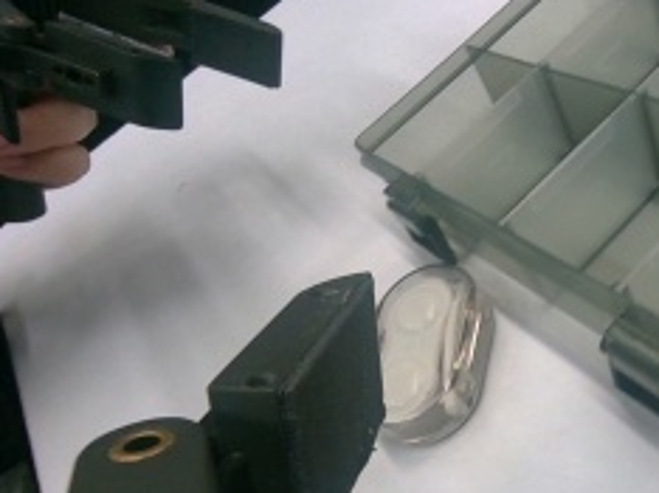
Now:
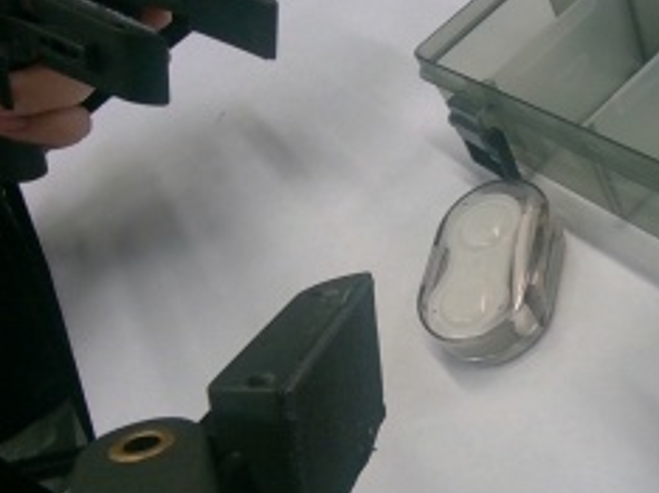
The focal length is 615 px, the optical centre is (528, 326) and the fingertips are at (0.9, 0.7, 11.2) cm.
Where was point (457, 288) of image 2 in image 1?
[392, 371]
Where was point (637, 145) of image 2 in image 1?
[548, 243]
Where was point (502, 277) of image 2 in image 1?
[433, 361]
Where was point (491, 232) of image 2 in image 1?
[425, 315]
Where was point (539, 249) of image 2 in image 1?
[465, 334]
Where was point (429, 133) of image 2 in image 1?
[375, 211]
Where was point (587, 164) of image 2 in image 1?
[507, 256]
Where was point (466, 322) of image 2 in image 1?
[399, 406]
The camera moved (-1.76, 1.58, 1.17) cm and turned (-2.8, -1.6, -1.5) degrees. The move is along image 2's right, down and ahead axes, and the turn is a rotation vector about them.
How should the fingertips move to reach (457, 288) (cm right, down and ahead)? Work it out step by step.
Same point in image 1: (392, 371)
Lens distortion: small
With the camera's turn undone = (392, 371) rotated by (2.8, 1.6, 1.5) degrees = (409, 337)
Disparity in y = 337 − 288 = 49 px
Pixels from centre = 337 − 326 = 11 px
Depth = (focal length × move down − pixels from centre × move ahead) / disparity = (615 × 1.58 − 11 × 1.17) / 49 = (971.7 − 12.87) / 49 = 958.83 / 49 = 19.6 cm
Right of the camera = (x − centre x) × depth / focal length = (457 − 528) × 19.6 / 615 = -2.3 cm
Down from the camera = (y − centre y) × depth / focal length = (288 − 326) × 19.6 / 615 = -1.2 cm
Offset = (right, down, depth) − fingertips = (-2.3, -1.2, 19.6) − (0.9, 0.7, 11.2) = (-3.2, -1.9, 8.4) cm
Is that point where the fingertips would close? no
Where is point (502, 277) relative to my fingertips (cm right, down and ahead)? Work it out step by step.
Same point in image 1: (433, 361)
Lens distortion: small
With the camera's turn undone = (433, 361) rotated by (2.8, 1.6, 1.5) degrees = (450, 329)
Disparity in x = 450 − 502 = -52 px
Pixels from centre = 450 − 528 = -78 px
Depth = (focal length × move right − pixels from centre × move ahead) / disparity = (615 × (-1.76) − (-78) × 1.17) / (-52) = (-1082.4 − (-91.26)) / (-52) = -991.14 / (-52) = 19.1 cm
Right of the camera = (x − centre x) × depth / focal length = (502 − 528) × 19.1 / 615 = -0.8 cm
Down from the camera = (y − centre y) × depth / focal length = (277 − 326) × 19.1 / 615 = -1.5 cm
Offset = (right, down, depth) − fingertips = (-0.8, -1.5, 19.1) − (0.9, 0.7, 11.2) = (-1.7, -2.2, 7.9) cm
Is that point where the fingertips would close? no
